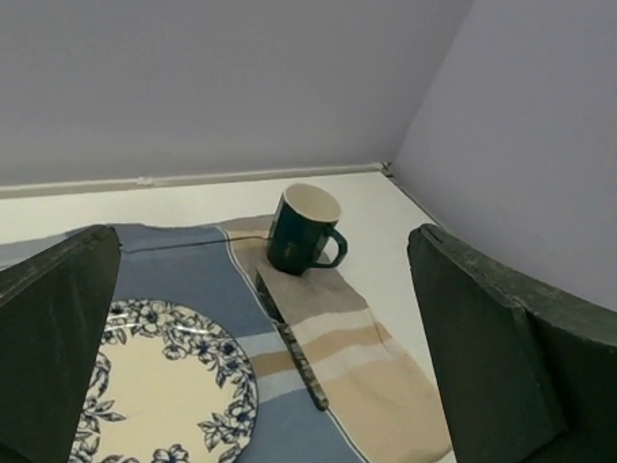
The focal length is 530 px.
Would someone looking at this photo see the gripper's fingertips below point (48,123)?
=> yes
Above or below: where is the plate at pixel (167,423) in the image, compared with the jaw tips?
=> below
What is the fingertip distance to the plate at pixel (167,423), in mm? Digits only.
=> 423
